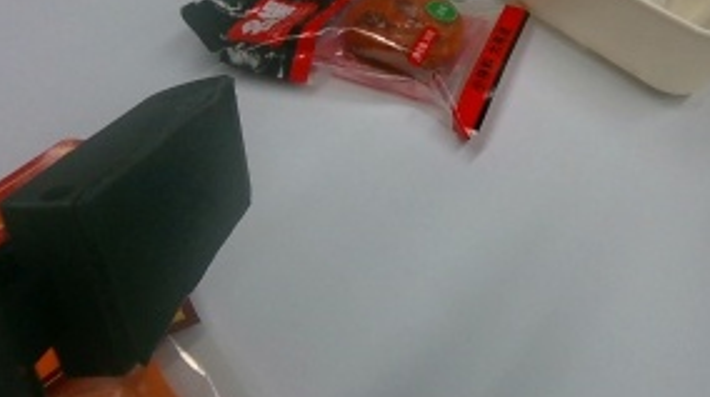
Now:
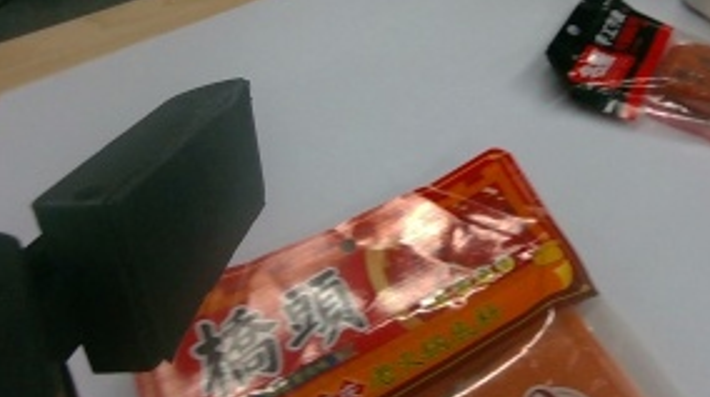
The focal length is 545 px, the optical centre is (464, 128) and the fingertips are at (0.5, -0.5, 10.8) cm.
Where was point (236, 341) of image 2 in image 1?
out of view
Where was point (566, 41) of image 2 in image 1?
out of view
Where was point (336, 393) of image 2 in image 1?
out of view
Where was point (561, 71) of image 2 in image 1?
[207, 31]
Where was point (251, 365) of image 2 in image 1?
out of view
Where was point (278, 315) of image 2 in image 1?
out of view
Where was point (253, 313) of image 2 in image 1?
out of view
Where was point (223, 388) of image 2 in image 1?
out of view
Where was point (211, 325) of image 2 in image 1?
out of view
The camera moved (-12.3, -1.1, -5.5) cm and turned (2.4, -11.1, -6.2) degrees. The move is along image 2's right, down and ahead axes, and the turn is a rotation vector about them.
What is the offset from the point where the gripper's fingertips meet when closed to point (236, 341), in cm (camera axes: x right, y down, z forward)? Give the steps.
Match in image 1: out of view, so can't triangulate
Estimated depth ≈ 21.8 cm
Right of the camera = (x - centre x) × depth / focal length = (236 - 464) × 21.8 / 545 = -9.1 cm
Down from the camera = (y - centre y) × depth / focal length = (341 - 128) × 21.8 / 545 = 8.5 cm
Offset = (right, down, depth) - fingertips = (-9.1, 8.5, 21.8) - (0.5, -0.5, 10.8) = (-9.6, 9.0, 11.0) cm
Between the fingers? no
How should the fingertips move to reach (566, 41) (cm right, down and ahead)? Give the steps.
Match in image 1: out of view, so can't triangulate
Estimated depth ≈ 35.7 cm
Right of the camera = (x - centre x) × depth / focal length = (566 - 464) × 35.7 / 545 = 6.7 cm
Down from the camera = (y - centre y) × depth / focal length = (41 - 128) × 35.7 / 545 = -5.7 cm
Offset = (right, down, depth) - fingertips = (6.7, -5.7, 35.7) - (0.5, -0.5, 10.8) = (6.2, -5.2, 24.9) cm
Between the fingers? no
